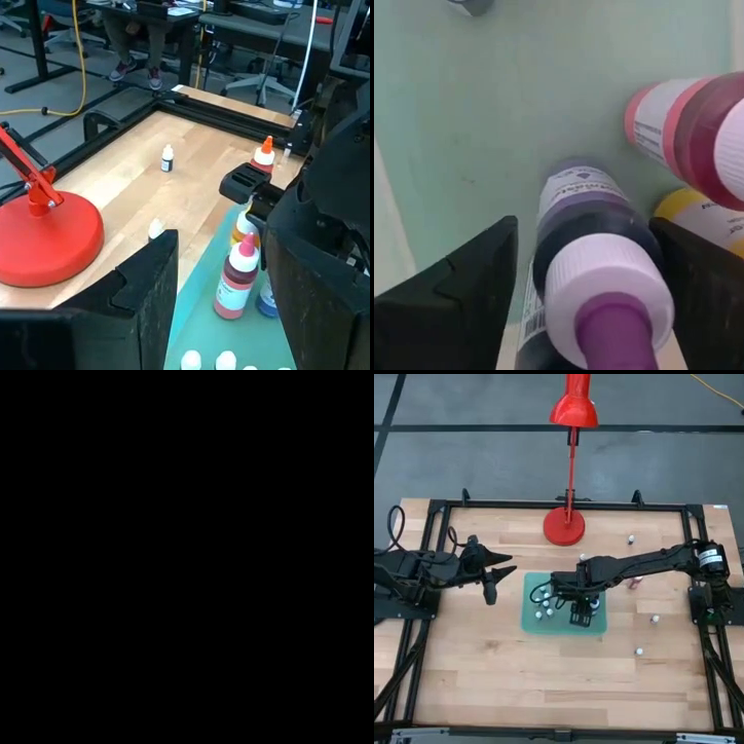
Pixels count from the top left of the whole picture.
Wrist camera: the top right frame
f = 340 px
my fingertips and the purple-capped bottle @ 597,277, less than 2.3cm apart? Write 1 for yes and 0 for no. 0
